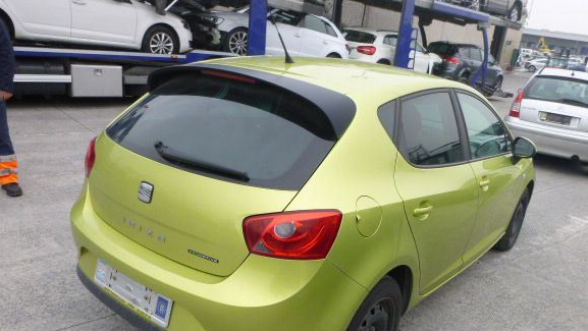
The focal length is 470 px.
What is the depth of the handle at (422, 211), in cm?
218.5
